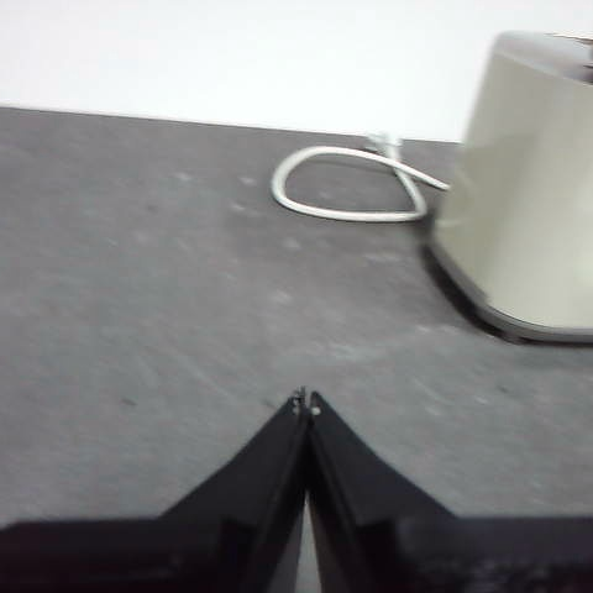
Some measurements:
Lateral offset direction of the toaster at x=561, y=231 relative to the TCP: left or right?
right
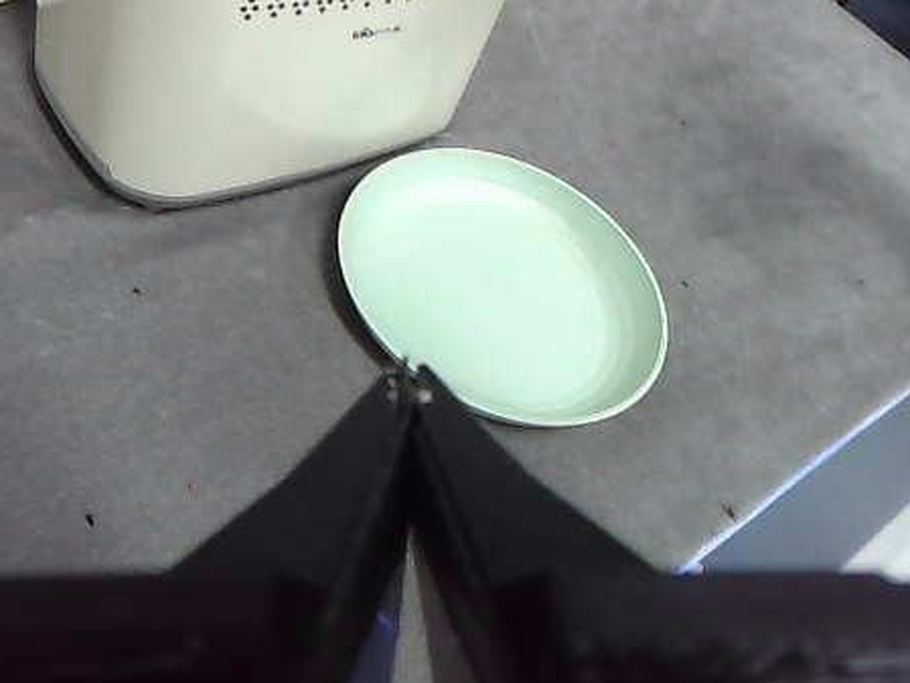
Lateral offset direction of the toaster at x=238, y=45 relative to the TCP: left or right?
left
